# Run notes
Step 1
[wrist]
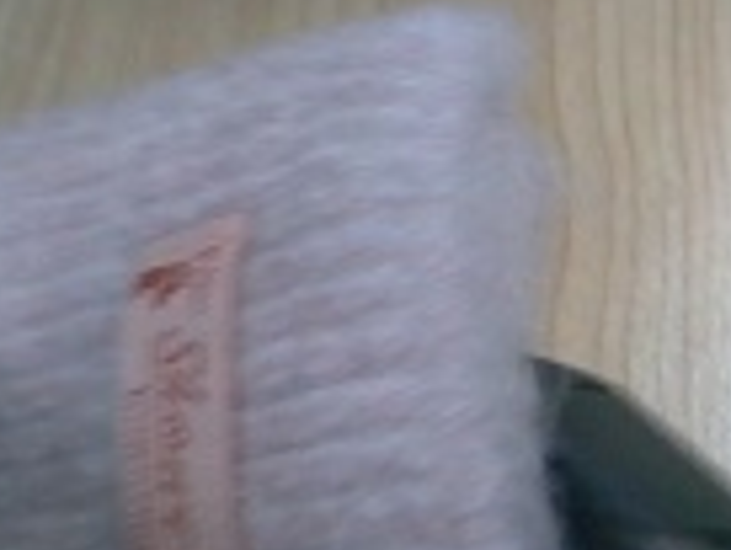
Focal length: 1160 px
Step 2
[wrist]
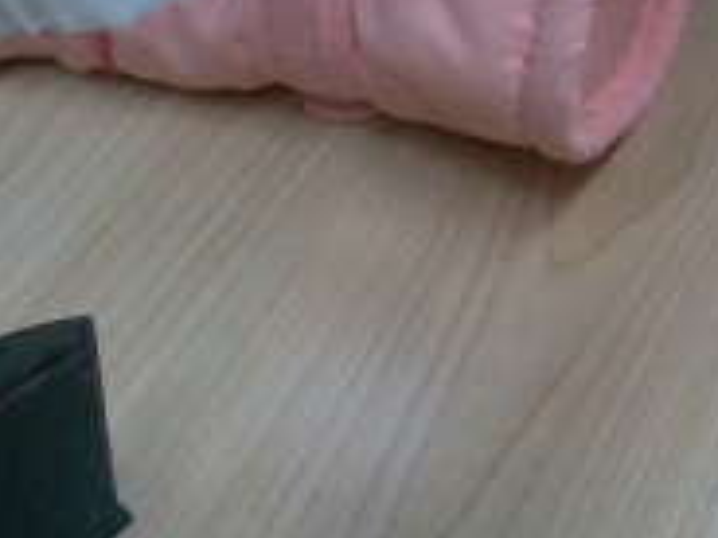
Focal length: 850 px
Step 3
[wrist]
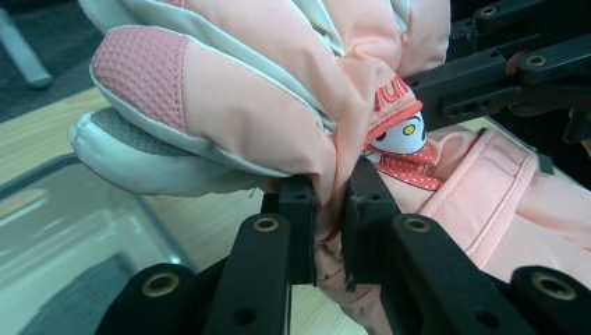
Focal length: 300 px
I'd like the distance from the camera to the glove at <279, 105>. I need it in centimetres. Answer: 7.8
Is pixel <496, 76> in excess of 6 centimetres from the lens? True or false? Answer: True.
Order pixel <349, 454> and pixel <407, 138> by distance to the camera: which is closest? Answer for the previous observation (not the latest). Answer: pixel <349, 454>
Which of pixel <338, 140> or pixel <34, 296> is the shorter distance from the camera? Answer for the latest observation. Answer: pixel <338, 140>
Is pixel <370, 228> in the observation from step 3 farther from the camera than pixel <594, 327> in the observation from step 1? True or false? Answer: False.
